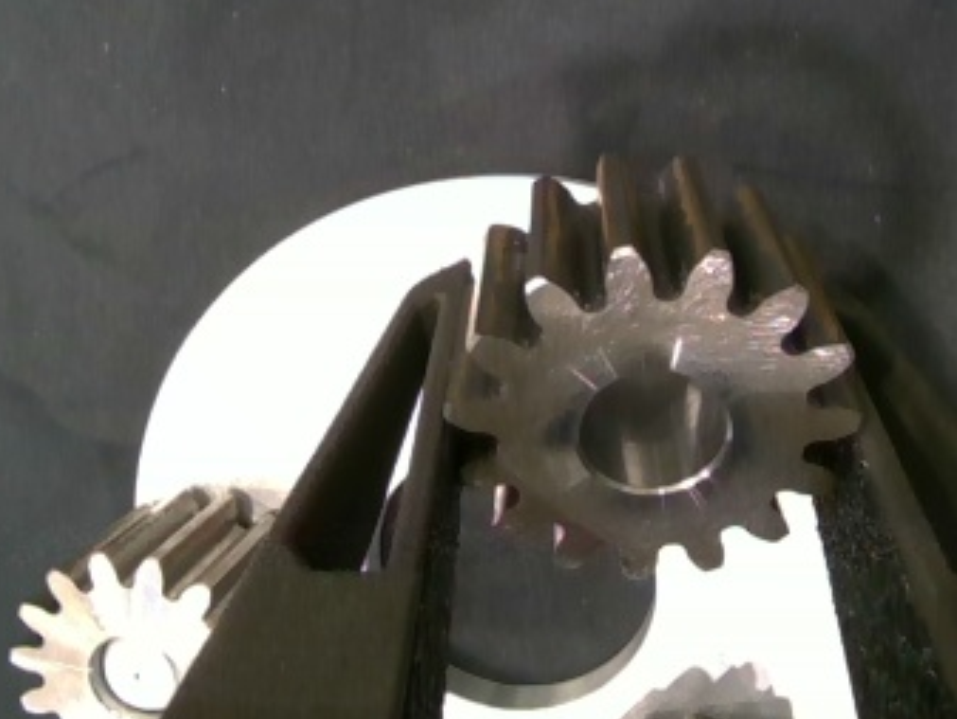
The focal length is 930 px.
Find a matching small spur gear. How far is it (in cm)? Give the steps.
Location: (660, 356)
Endpoints: (473, 323), (857, 417)
Apparent size = √((857 - 473)² + (417 - 323)²) = 395 px
Real size ≈ 4.0 cm
Distance from the camera = focal length · real size / apparent size = 930 · 4.0 / 395 = 9.4 cm
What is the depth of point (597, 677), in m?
0.165
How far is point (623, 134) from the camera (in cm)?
14.4
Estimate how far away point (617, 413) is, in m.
0.100
